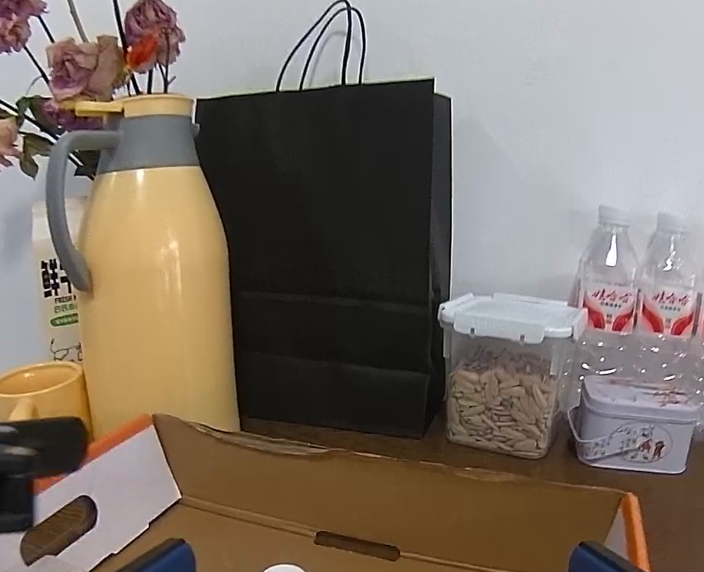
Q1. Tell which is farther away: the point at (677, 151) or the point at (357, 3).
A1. point at (357, 3)

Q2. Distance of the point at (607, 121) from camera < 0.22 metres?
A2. nope

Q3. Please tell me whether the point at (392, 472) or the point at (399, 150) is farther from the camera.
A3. point at (399, 150)

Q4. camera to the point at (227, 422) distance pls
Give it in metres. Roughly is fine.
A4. 0.50

